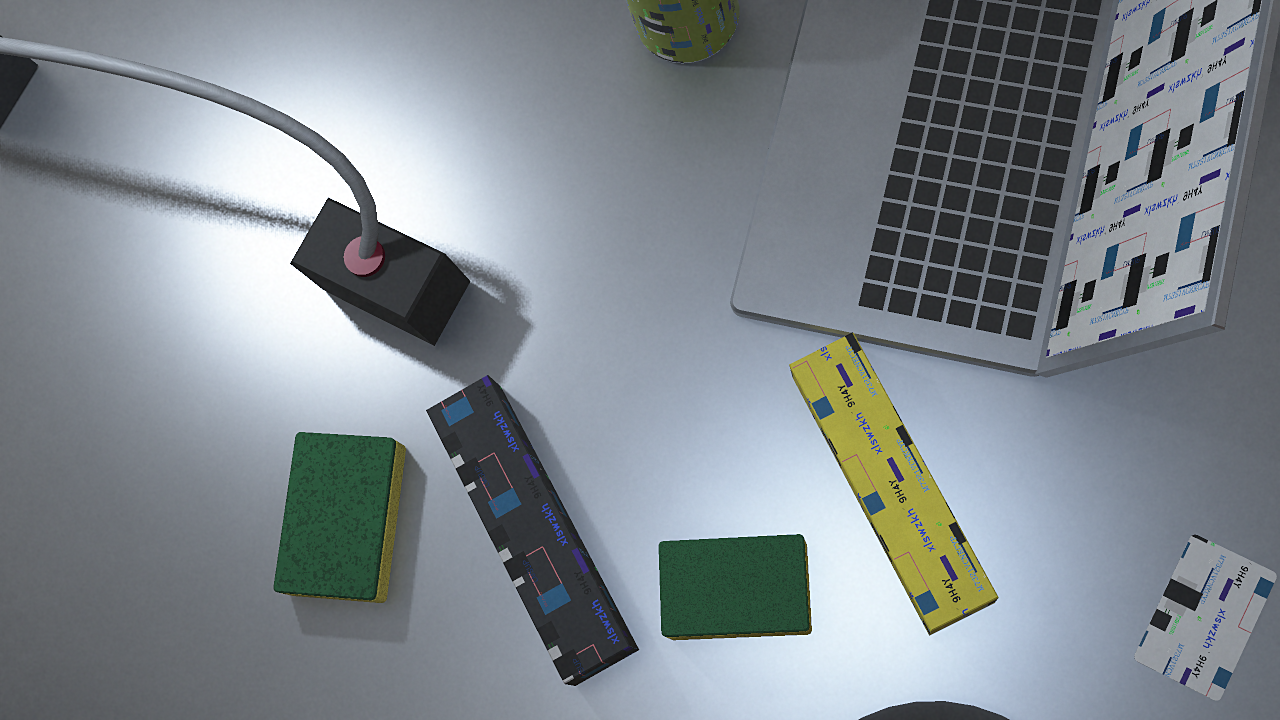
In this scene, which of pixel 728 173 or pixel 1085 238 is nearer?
pixel 1085 238

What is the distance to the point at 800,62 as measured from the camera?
102.4 cm

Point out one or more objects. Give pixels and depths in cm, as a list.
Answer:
- laptop (1010,176): 98.0 cm

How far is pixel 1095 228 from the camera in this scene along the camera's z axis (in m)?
0.925

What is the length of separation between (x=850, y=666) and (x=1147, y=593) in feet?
0.609

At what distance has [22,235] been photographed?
1103 millimetres

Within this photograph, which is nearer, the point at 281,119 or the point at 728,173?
the point at 281,119

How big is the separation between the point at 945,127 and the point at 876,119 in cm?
4.6

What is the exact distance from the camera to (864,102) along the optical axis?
1009 millimetres

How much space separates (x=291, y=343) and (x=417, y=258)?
5.24 inches

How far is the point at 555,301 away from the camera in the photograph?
3.357 feet

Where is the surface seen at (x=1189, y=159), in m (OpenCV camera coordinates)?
(0.306, -0.112, 0.838)

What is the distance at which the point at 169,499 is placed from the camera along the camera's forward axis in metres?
1.033

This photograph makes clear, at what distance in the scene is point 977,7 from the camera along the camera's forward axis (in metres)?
1.012

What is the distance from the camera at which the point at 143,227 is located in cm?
108.8

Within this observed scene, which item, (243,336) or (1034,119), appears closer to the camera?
(1034,119)

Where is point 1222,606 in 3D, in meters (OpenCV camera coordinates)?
(0.351, 0.149, 0.906)

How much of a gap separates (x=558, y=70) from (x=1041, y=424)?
1.356ft
